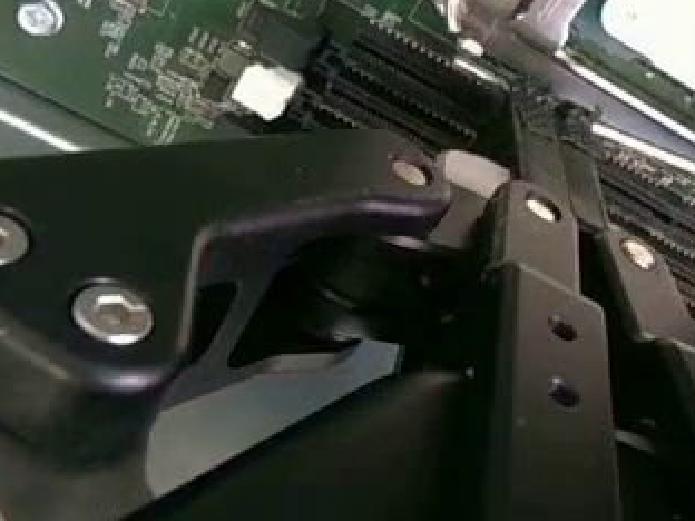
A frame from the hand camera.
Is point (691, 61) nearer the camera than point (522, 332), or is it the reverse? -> Point (522, 332)
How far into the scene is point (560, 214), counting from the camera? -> 11.8 centimetres
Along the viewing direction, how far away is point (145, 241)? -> 8.2 centimetres
